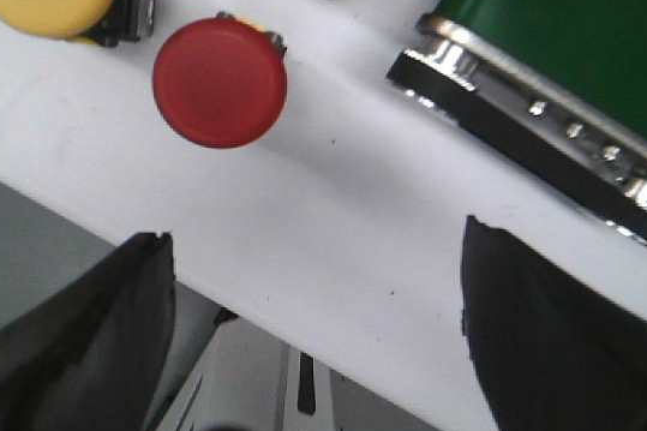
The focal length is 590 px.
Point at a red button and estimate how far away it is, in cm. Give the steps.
Location: (219, 70)
Edges: (153, 82), (286, 82)
Size in the image = 286 − 153 = 133 px
True size ≈ 3.8 cm
Depth = focal length × true size / size in the image = 590 × 3.8 / 133 = 16.9 cm
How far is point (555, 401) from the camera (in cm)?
8.3
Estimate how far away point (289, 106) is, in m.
0.245
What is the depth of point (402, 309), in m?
0.258
